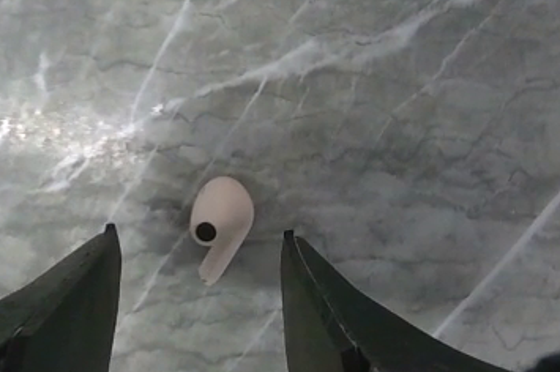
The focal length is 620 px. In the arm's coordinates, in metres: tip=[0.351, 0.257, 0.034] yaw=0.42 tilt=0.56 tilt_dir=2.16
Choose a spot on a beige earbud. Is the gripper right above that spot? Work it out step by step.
Beige earbud: at (224, 207)
Spot straight below the gripper: (200, 239)
Error right in the image ≈ 0.005 m
Error up in the image ≈ 0.007 m
Image right, in the arm's axes = (cos(yaw), sin(yaw)) = (cos(0.42), sin(0.42)) = (0.913, 0.408)
Image up, in the arm's axes = (-sin(yaw), cos(yaw)) = (-0.408, 0.913)
Move = error right * image right + error up * image up = 0.005 * (0.913, 0.408) + 0.007 * (-0.408, 0.913) = (0.002, 0.008) m
Goal = tip + move = (0.351, 0.257) + (0.002, 0.008) = (0.353, 0.265) m
Length of the move = sqrt(0.002^2 + 0.008^2) = 0.008 m
Lined up (within 0.02 m)? 0.008 < 0.02, so yes
